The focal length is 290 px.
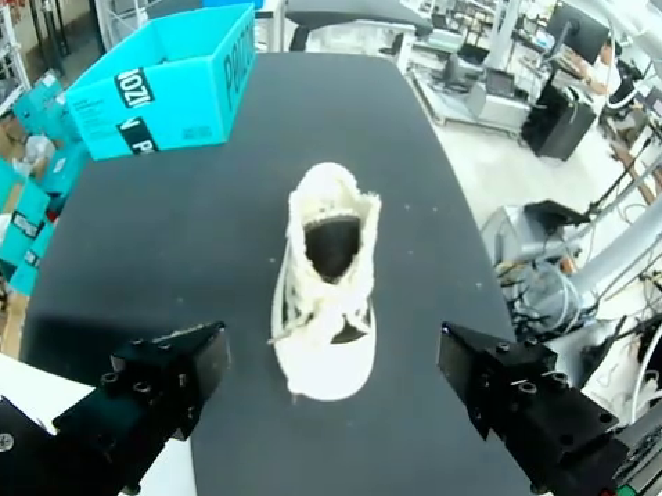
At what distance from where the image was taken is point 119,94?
304mm

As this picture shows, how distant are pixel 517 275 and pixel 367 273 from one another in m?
0.967

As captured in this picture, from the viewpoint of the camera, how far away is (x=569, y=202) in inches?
62.20

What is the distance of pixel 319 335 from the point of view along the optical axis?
23.4 cm

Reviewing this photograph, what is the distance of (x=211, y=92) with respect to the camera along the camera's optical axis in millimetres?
346

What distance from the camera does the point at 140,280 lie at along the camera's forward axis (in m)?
0.302

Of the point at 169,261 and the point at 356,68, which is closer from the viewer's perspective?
the point at 169,261

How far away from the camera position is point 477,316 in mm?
325

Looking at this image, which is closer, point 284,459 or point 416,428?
point 284,459

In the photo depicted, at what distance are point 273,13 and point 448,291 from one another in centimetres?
138.2

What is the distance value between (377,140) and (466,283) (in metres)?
0.281

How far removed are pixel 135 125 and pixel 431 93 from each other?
2.114m

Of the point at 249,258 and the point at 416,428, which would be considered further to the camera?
the point at 249,258

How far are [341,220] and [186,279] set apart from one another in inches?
7.60

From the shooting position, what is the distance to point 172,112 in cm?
35.9

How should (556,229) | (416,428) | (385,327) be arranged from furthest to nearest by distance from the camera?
(556,229)
(385,327)
(416,428)

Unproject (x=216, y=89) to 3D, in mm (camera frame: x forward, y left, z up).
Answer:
(351, 164, 224)

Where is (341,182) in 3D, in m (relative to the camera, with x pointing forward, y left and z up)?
(0.344, -0.012, 0.078)

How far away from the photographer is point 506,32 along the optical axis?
55.67 inches

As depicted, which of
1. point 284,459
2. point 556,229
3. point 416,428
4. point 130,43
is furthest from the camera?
point 556,229

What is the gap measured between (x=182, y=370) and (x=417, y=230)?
357 mm

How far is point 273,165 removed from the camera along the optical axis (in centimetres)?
41.9

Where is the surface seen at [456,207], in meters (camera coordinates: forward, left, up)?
(0.416, -0.192, 0.060)
